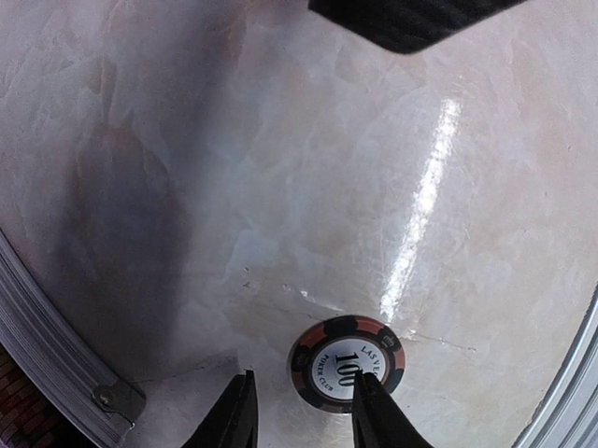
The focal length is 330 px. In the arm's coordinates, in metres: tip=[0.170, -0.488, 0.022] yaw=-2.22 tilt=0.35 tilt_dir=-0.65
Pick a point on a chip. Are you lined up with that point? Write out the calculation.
Chip: at (343, 345)
Spot straight below the gripper: (303, 368)
Gap right in the image ≈ 0.013 m
Gap up in the image ≈ 0.008 m
Image right, in the arm's axes = (cos(yaw), sin(yaw)) = (cos(-2.22), sin(-2.22)) = (-0.605, -0.797)
Image up, in the arm's axes = (-sin(yaw), cos(yaw)) = (0.797, -0.605)
Move = gap right × image right + gap up × image up = 0.013 × (-0.605, -0.797) + 0.008 × (0.797, -0.605) = (-0.001, -0.015) m
Target = tip + move = (0.170, -0.488) + (-0.001, -0.015) = (0.169, -0.503) m
Length of the move = √((-0.001)² + (-0.015)²) = 0.015 m
Lined up (within 0.02 m)? 0.015 < 0.02, so yes
